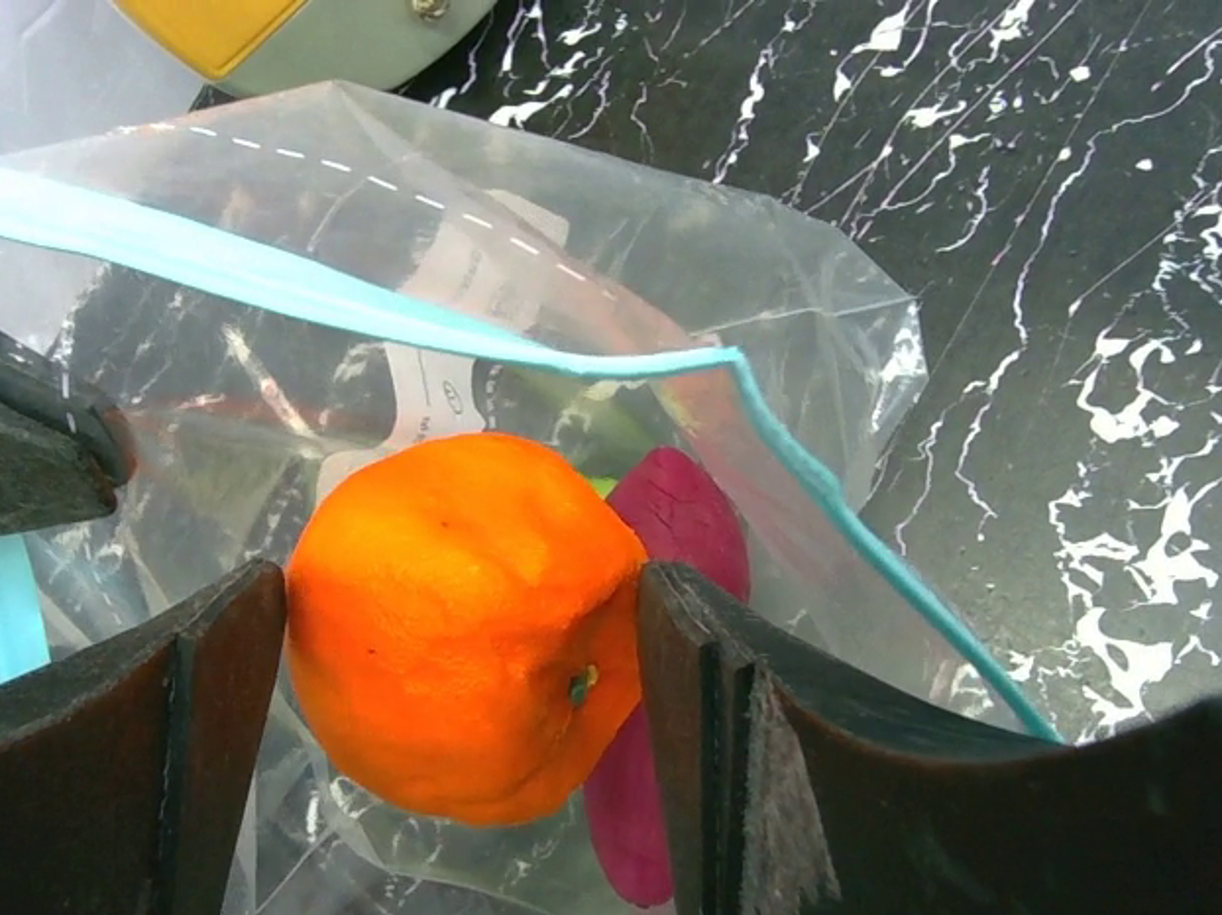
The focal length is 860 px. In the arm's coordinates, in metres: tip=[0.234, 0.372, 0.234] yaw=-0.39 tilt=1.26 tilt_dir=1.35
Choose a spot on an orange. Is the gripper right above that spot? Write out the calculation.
Orange: at (466, 558)
Spot straight below the gripper: (458, 578)
Gap right in the picture: about 0.009 m
Gap up in the picture: about -0.001 m
Picture right, in the arm's axes = (cos(yaw), sin(yaw)) = (cos(-0.39), sin(-0.39)) = (0.925, -0.380)
Picture up, in the arm's axes = (-sin(yaw), cos(yaw)) = (0.380, 0.925)
Move = gap right * picture right + gap up * picture up = 0.009 * (0.925, -0.380) + (-0.001) * (0.380, 0.925) = (0.008, -0.004) m
New position = tip + move = (0.234, 0.372) + (0.008, -0.004) = (0.242, 0.368) m
Length of the move = sqrt(0.008^2 + (-0.004)^2) = 0.009 m
Lined up (within 0.02 m)? 0.009 < 0.02, so yes
